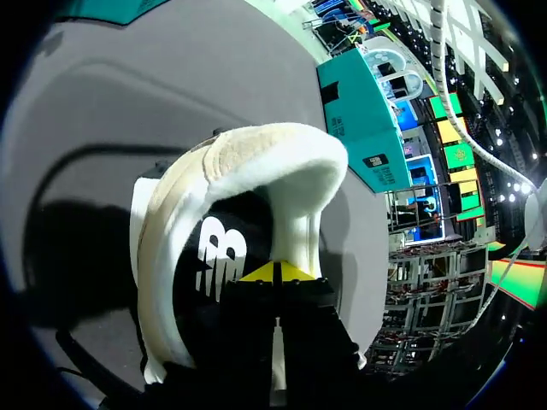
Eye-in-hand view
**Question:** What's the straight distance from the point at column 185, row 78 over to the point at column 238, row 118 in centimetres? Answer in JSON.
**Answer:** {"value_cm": 7.6}

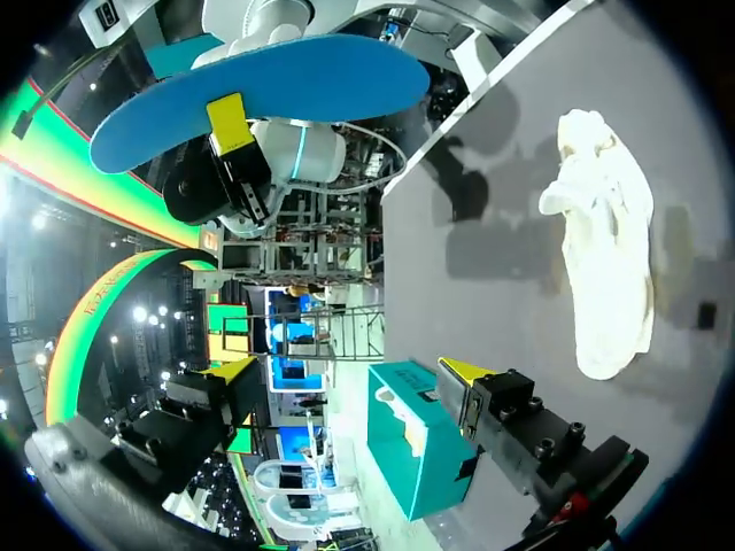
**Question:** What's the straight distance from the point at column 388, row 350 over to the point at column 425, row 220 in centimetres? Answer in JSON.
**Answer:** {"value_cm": 51.4}

